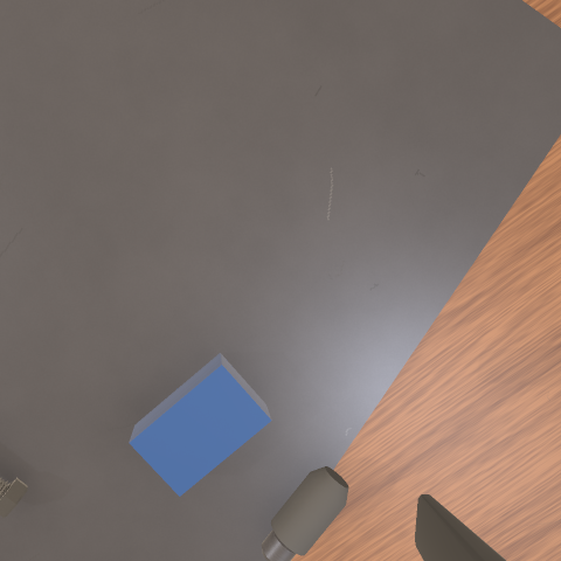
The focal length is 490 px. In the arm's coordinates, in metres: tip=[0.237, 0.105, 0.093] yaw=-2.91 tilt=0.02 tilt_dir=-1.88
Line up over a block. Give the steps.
Block: at (200, 424)
Going straight down, the gripper lands at: (202, 386)
Error right in the image: about 0.000 m
Error up in the image: about -0.018 m
Image right, in the arm's axes = (cos(yaw), sin(yaw)) = (cos(-2.91), sin(-2.91)) = (-0.973, -0.230)
Image up, in the arm's axes = (-sin(yaw), cos(yaw)) = (0.230, -0.973)
Move = error right * image right + error up * image up = 0.000 * (-0.973, -0.230) + (-0.018) * (0.230, -0.973) = (-0.004, 0.018) m
Target = tip + move = (0.237, 0.105) + (-0.004, 0.018) = (0.233, 0.123) m
Distance to move = sqrt((-0.004)^2 + 0.018^2) = 0.018 m
Already lined up (within 0.02 m)? 0.018 < 0.02, so yes
